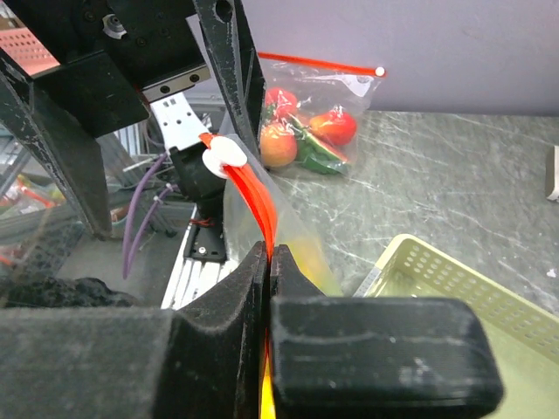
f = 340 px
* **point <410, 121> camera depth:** 26.0in
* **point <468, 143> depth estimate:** 24.4in
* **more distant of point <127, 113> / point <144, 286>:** point <144, 286>
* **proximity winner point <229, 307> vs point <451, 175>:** point <229, 307>
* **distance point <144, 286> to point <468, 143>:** 49.6in
